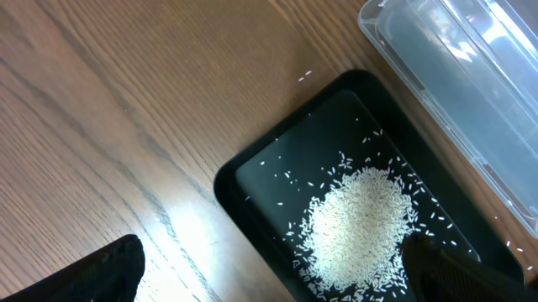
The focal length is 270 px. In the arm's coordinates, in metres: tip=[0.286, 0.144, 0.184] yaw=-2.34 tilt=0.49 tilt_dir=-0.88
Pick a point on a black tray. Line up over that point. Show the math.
Black tray: at (351, 110)
Going straight down, the gripper lands at: (258, 190)
Gap right in the image ~ 0.098 m
Gap up in the image ~ 0.086 m
Image right, in the arm's axes = (cos(yaw), sin(yaw)) = (cos(-2.34), sin(-2.34)) = (-0.696, -0.718)
Image up, in the arm's axes = (-sin(yaw), cos(yaw)) = (0.718, -0.696)
Move = gap right * image right + gap up * image up = 0.098 * (-0.696, -0.718) + 0.086 * (0.718, -0.696) = (-0.006, -0.130) m
Goal = tip + move = (0.286, 0.144) + (-0.006, -0.130) = (0.280, 0.014) m
Length of the move = sqrt((-0.006)**2 + (-0.130)**2) = 0.130 m
Lined up before moving (within 0.02 m)? 0.130 >= 0.02, so no
